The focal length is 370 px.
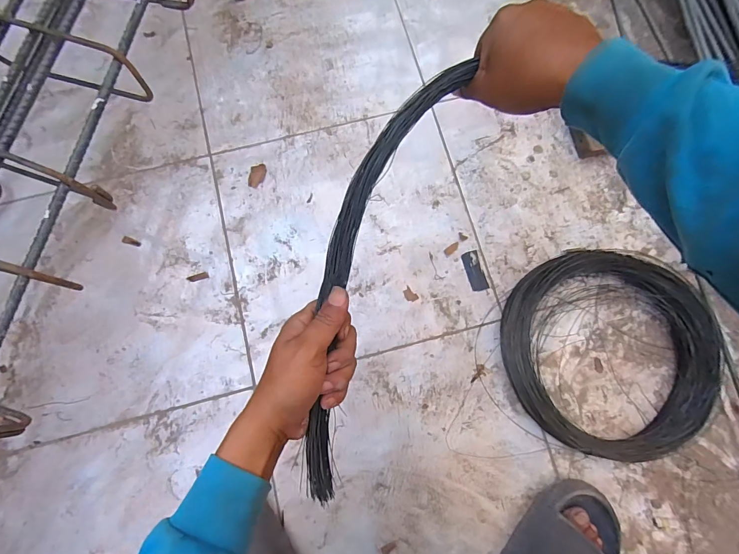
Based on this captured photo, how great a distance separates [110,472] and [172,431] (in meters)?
0.100

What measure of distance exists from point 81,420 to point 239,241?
1.166 ft

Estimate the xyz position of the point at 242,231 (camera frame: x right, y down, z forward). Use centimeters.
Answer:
(-21.2, -7.5, 61.8)

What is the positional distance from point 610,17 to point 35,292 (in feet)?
3.712

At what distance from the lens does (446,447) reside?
0.548 meters

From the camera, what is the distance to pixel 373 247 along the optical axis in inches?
24.17

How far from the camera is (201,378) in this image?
1.864 feet

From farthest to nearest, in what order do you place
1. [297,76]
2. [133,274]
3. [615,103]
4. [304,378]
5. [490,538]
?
[297,76] > [133,274] > [490,538] > [304,378] > [615,103]

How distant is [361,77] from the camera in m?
0.684

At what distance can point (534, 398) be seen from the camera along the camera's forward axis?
534mm

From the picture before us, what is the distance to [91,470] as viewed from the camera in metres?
0.540

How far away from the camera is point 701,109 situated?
203 mm

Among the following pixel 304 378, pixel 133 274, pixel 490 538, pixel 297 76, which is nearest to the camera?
pixel 304 378

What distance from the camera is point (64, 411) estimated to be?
559 millimetres

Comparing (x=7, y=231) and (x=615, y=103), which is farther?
(x=7, y=231)

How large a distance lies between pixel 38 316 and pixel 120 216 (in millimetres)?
199

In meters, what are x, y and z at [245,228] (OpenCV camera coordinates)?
(-0.208, -0.081, 0.620)

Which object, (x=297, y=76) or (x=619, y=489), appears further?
(x=297, y=76)

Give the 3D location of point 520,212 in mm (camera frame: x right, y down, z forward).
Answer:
(256, -109, 628)

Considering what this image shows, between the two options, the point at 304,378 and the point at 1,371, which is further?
the point at 1,371

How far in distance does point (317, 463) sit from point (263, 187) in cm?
46.8

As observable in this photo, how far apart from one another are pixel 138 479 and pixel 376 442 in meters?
0.349

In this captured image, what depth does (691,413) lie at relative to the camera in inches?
21.17
